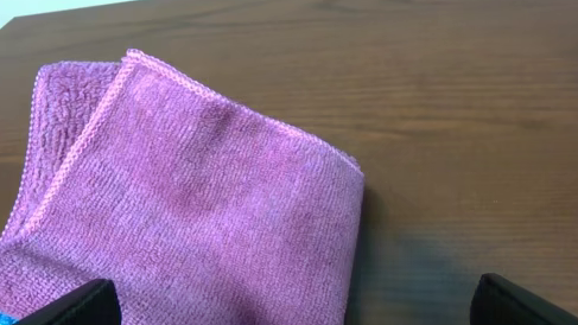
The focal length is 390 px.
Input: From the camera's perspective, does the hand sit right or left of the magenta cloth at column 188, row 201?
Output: right
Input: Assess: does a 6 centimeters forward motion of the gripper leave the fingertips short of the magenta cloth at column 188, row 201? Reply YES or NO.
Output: YES
